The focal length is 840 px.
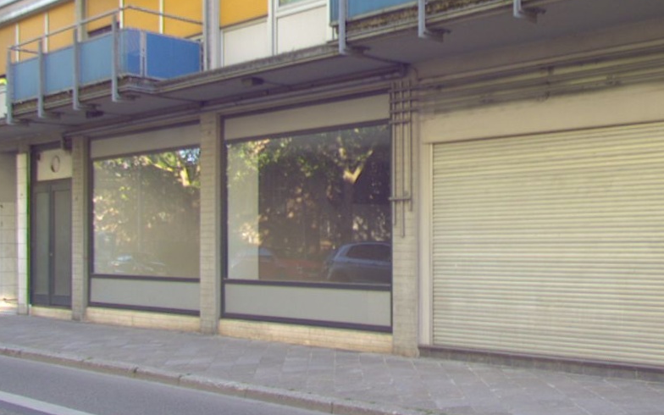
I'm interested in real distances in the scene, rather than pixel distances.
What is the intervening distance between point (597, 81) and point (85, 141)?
1048 centimetres

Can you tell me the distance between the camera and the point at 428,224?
34.1ft

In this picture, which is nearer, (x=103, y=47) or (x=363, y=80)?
(x=363, y=80)

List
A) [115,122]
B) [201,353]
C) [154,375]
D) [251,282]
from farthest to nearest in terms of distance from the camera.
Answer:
1. [115,122]
2. [251,282]
3. [201,353]
4. [154,375]

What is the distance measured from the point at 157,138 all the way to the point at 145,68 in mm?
2033

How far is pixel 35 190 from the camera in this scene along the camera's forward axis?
17400mm

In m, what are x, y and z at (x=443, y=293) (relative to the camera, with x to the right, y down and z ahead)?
(1.37, 1.02, 10.23)

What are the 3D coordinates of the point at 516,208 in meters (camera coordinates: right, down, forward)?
(2.11, 0.01, 9.51)

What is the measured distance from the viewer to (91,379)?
10.4 m

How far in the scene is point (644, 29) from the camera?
8381mm

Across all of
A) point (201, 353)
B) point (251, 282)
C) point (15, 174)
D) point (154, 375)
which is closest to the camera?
point (154, 375)

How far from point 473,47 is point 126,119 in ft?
24.8

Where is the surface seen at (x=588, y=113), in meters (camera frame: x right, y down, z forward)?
(2.73, -0.98, 8.89)

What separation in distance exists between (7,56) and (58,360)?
29.5ft

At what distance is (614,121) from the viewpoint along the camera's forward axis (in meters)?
8.68

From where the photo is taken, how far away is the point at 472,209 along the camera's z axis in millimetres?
9943

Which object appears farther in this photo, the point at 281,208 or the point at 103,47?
the point at 281,208

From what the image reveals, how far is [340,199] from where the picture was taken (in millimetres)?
20887

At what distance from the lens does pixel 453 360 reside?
392 inches

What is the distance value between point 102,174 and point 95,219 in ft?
2.80

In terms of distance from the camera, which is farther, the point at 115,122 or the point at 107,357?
the point at 115,122

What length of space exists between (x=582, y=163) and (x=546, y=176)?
47 centimetres

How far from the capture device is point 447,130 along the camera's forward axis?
33.5ft
